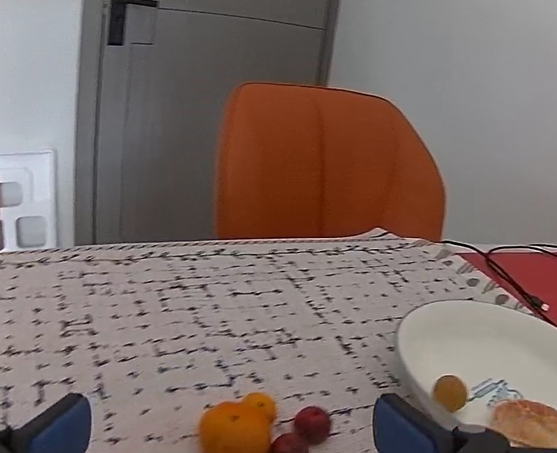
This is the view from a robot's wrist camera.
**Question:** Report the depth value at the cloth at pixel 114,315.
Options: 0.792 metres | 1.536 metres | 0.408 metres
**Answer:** 0.408 metres

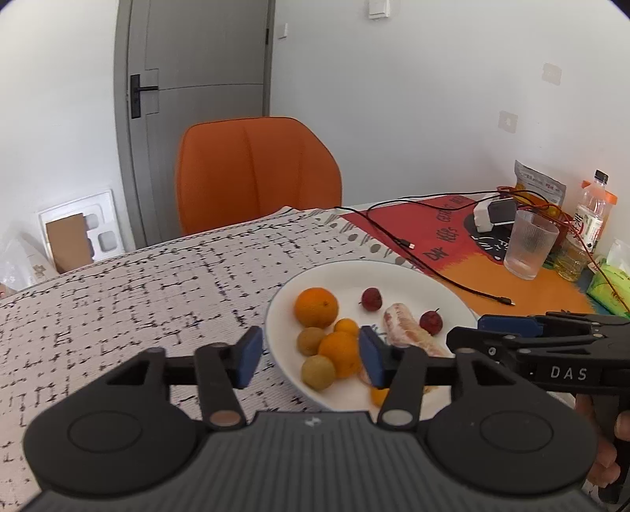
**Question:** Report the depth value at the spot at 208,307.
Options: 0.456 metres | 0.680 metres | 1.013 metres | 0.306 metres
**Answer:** 0.306 metres

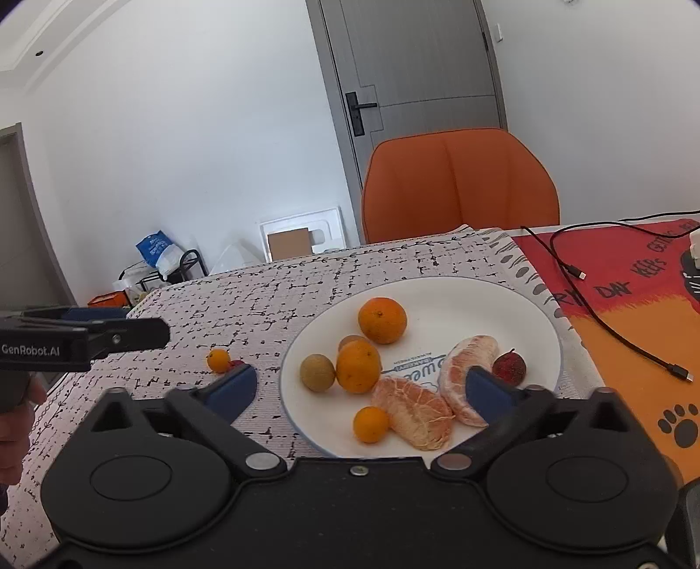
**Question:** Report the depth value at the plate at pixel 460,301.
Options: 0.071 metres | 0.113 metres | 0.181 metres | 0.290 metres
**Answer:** 0.290 metres

